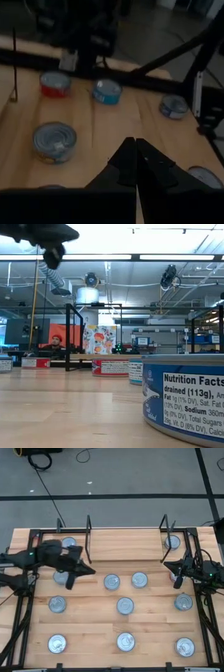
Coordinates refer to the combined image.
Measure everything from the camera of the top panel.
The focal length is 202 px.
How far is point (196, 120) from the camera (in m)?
0.640
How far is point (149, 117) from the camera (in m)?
0.581
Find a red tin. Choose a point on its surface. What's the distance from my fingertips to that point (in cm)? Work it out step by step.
Where the fingertips would meet: at (139, 149), depth ≈ 11.0 cm
Red tin: at (55, 84), depth ≈ 53.2 cm
Ahead = object depth - fingertip depth = 53.2 - 11.0 = 42.2 cm
Right of the fingertips ≈ -18.3 cm
Down from the fingertips ≈ -9.8 cm
Straight-line distance = √(ahead² + right² + down²) = √(42.2² + (-18.3)² + (-9.8)²) = 47.0 cm
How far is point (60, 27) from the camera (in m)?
0.425
